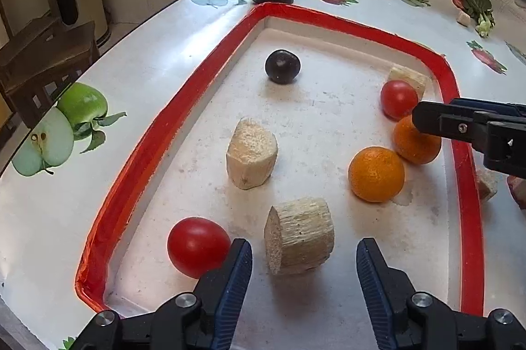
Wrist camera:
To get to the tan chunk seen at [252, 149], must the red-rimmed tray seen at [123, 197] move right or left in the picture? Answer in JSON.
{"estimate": "right"}
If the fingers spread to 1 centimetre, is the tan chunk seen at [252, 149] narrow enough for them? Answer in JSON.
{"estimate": false}
